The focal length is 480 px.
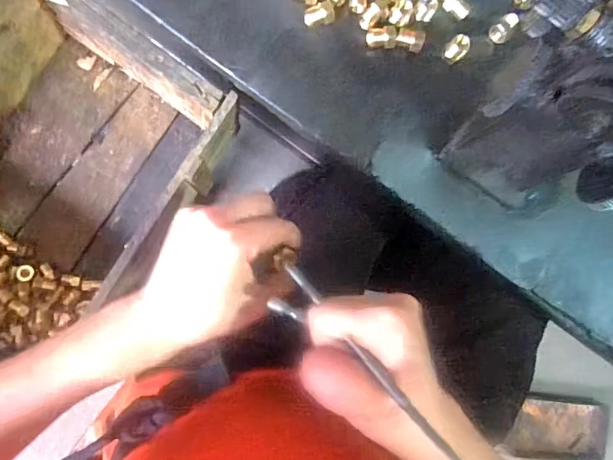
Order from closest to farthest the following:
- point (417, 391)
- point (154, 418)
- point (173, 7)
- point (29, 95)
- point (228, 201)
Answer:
point (417, 391), point (173, 7), point (154, 418), point (29, 95), point (228, 201)

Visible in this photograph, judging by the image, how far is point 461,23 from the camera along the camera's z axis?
1.359 ft

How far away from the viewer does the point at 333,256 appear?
559mm

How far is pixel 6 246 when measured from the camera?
0.533 meters

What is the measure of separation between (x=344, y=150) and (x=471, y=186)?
115mm

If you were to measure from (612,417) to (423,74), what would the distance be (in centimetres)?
107.2

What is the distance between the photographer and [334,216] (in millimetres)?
558

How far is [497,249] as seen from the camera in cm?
41.7

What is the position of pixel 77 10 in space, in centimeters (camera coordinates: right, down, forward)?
(-20.4, -19.7, 43.4)

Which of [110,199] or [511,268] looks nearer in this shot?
[511,268]

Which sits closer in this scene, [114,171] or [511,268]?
[511,268]

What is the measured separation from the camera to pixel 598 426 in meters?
1.080

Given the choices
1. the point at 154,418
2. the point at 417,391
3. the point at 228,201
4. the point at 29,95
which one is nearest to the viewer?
the point at 417,391

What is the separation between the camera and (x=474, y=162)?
0.405m

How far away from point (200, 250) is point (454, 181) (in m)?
0.230

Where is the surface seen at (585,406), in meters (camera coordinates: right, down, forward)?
(0.634, 0.401, 1.075)

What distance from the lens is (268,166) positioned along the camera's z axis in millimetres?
977

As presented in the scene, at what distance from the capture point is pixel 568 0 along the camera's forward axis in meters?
0.246

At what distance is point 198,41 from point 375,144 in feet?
0.546

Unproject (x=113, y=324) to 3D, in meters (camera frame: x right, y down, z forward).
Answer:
(-0.119, 0.058, 0.299)

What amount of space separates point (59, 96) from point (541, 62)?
0.510m

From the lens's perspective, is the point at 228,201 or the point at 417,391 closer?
the point at 417,391

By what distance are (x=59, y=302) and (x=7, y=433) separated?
0.283 meters
